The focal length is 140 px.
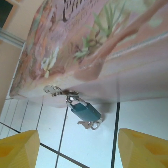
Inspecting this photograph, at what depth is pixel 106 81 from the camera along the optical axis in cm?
9.9

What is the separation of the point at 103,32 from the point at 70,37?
0.04 metres

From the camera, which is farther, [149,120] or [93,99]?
[93,99]

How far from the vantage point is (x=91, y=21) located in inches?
3.78

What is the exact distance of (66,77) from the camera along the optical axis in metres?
0.10

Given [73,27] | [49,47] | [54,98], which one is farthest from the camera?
[54,98]

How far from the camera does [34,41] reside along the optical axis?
0.644 ft

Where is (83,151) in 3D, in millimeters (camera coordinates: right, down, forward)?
(-1, 87, 176)

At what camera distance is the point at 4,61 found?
69.8cm

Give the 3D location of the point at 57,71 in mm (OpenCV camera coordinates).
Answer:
(-21, -10, 110)

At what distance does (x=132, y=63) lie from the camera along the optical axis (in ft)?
0.24

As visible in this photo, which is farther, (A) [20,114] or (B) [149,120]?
(A) [20,114]

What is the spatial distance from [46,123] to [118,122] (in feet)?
0.54

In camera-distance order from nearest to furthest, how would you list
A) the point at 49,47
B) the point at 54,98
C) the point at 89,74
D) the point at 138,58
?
the point at 138,58
the point at 89,74
the point at 49,47
the point at 54,98

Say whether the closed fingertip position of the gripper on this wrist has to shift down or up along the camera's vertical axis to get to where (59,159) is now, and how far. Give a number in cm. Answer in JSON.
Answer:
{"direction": "down", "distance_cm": 7.8}

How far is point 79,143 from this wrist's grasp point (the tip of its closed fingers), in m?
0.10

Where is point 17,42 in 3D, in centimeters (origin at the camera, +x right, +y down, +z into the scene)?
(-36.5, -22.8, 73.7)

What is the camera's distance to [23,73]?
186 mm

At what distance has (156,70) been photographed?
0.260ft

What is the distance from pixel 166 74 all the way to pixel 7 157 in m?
0.09

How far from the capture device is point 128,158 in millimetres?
78

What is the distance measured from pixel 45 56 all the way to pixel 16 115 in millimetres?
351

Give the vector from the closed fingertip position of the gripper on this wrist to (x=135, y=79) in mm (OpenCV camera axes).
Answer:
(38, -38, 2)

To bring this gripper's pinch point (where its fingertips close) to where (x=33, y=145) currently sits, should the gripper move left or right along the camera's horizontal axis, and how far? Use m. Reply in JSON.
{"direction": "left", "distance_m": 0.027}

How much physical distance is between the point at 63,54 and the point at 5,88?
692mm

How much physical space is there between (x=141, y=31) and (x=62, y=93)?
0.295ft

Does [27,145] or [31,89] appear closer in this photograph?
[27,145]
